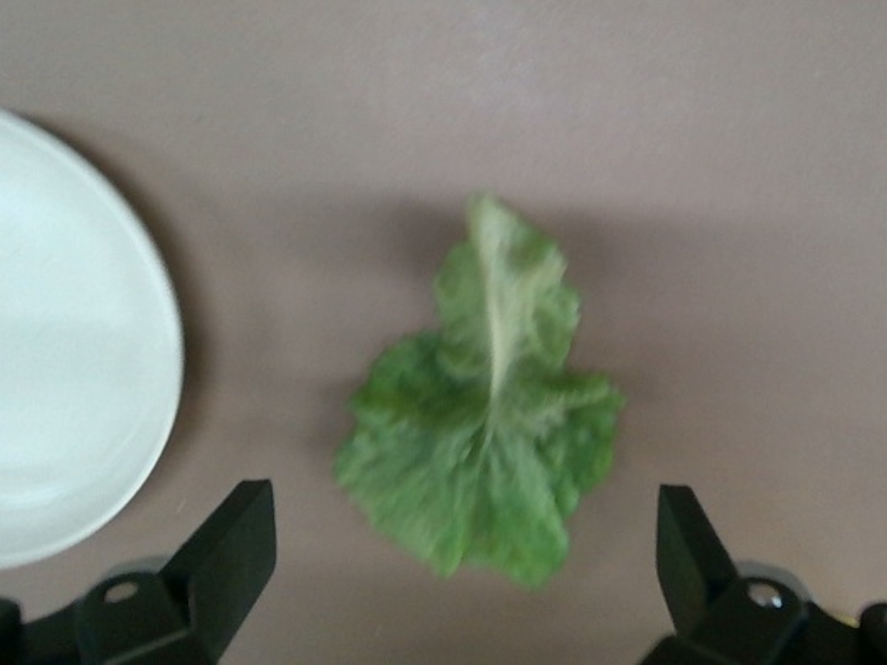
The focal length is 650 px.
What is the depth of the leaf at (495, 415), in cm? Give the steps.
Actual span: about 14.0 cm
Edges: (413, 553), (572, 289)
Span in the image = sqrt((572 - 413)^2 + (553 - 289)^2) = 308 px
Depth = focal length * actual span / span in the image = 650 * 14.0 / 308 = 29.5 cm
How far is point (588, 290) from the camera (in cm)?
28.3
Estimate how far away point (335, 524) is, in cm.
30.2
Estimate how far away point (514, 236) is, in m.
0.27
